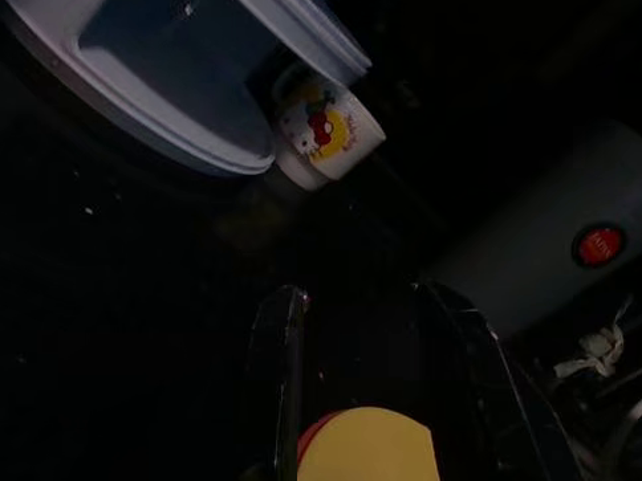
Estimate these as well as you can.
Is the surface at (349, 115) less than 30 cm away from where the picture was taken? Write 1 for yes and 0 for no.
0
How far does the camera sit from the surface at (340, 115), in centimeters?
43.9 cm
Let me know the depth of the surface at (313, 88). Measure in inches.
17.8 in
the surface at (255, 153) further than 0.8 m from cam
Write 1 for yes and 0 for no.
0
